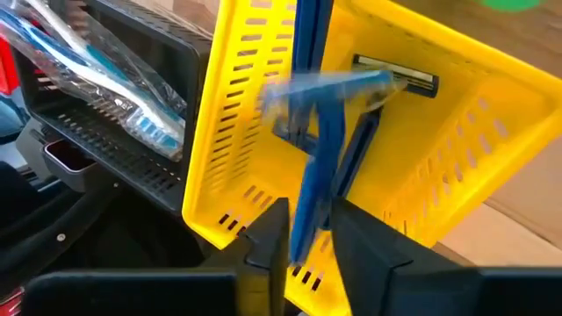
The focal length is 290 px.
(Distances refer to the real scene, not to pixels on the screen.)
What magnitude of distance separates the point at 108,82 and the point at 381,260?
18.5 cm

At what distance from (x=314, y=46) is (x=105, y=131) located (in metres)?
0.189

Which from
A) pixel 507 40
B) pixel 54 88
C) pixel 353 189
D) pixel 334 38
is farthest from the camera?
pixel 54 88

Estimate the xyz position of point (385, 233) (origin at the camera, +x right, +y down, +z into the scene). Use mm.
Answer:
(26, 20, 74)

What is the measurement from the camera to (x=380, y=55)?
0.473 feet

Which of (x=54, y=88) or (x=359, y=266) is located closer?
(x=359, y=266)

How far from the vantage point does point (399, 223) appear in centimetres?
14.7

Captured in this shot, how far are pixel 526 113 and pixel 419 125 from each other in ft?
0.200

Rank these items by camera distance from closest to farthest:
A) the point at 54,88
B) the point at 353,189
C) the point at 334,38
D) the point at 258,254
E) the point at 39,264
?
the point at 258,254 < the point at 334,38 < the point at 353,189 < the point at 54,88 < the point at 39,264

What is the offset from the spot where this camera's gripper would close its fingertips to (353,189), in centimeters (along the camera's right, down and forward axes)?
(3.1, 0.1, 6.9)

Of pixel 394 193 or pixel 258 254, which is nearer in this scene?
pixel 258 254

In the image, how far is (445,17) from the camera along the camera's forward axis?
0.126m

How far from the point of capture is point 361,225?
0.079m

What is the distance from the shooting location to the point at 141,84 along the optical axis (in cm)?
18.4

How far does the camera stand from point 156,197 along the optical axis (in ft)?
0.615

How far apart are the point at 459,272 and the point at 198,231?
0.516 ft

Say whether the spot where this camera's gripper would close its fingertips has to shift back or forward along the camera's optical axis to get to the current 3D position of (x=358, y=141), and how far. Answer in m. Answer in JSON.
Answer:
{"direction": "forward", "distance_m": 0.047}

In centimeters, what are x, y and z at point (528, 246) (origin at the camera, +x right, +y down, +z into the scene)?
(13.0, 4.8, 15.1)

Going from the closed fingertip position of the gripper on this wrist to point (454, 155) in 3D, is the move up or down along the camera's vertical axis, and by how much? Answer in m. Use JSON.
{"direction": "up", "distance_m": 0.019}

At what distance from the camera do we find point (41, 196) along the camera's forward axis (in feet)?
1.705

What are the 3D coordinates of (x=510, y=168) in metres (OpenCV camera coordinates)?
(0.069, 0.004, 0.087)

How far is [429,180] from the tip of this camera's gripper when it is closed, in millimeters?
64

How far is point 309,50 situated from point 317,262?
5.32 inches

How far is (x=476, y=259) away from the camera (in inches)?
6.55

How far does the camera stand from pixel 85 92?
0.610 feet

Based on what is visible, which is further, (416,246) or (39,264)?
(39,264)

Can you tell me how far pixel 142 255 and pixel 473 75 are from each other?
1.737 ft
